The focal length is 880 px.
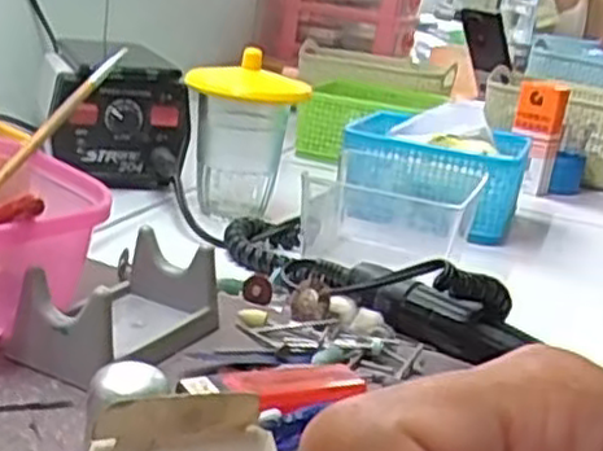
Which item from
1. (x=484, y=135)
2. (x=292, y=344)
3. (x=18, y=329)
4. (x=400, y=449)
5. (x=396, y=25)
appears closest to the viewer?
(x=400, y=449)

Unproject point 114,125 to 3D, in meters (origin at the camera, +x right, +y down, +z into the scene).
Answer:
(-0.136, -0.073, 0.631)

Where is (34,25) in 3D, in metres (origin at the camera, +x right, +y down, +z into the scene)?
(-0.232, -0.174, 0.750)

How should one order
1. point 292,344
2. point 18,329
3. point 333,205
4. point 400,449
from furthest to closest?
point 333,205 → point 292,344 → point 18,329 → point 400,449

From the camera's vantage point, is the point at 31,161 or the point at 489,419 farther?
the point at 31,161

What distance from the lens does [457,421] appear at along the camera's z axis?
0.133 m

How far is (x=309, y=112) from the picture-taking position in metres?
0.831

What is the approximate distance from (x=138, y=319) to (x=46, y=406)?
3.52 inches

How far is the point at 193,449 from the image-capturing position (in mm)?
230

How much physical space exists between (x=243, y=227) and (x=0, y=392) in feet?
0.772

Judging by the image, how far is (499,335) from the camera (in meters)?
0.430

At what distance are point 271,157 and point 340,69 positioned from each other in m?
0.378

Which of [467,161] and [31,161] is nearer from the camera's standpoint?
[31,161]

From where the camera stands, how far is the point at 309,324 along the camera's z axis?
43.4 centimetres

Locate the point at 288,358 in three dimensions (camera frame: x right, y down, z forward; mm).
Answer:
(-6, 61, 404)

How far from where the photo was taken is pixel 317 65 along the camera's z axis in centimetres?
98.0

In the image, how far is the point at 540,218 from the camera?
0.766 meters

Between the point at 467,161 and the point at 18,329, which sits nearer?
the point at 18,329

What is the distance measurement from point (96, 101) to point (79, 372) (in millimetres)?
312

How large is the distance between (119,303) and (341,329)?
111mm

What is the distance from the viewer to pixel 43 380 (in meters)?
0.353

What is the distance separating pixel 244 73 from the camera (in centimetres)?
59.6

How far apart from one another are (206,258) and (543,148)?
481mm
